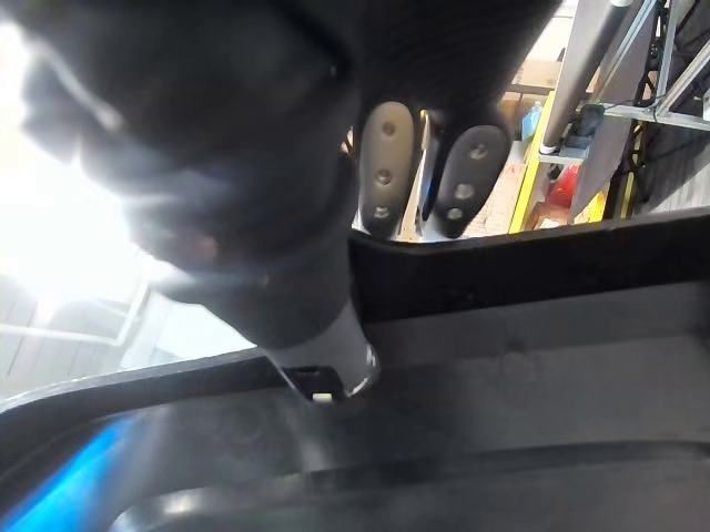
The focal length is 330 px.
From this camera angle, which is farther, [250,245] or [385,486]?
[385,486]

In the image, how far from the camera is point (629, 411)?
100 millimetres

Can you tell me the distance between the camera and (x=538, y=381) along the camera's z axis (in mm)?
107

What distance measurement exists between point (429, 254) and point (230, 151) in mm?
72

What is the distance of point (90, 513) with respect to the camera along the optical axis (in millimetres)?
168

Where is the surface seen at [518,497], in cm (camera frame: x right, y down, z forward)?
(4.9, 6.2, 9.5)

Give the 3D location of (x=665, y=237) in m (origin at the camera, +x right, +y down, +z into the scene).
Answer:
(0.088, -0.012, 0.093)

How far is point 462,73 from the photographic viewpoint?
63 mm

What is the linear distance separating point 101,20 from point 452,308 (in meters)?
0.105

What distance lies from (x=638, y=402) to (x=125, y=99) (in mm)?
141

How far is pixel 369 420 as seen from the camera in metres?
0.112

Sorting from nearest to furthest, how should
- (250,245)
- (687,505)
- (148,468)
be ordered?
(250,245) → (687,505) → (148,468)

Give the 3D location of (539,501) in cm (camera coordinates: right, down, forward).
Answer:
(5.4, 6.2, 9.4)

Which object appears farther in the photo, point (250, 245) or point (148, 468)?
point (148, 468)

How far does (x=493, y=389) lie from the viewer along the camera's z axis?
0.354ft

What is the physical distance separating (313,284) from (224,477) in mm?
90

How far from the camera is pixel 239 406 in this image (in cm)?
12.5

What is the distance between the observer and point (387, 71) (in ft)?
0.209

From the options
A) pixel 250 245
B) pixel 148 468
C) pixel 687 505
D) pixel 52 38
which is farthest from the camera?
pixel 148 468

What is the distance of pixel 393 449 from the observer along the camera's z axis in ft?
0.354

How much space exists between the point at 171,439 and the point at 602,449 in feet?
0.464

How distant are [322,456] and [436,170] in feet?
0.316

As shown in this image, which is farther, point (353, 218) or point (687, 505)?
point (687, 505)
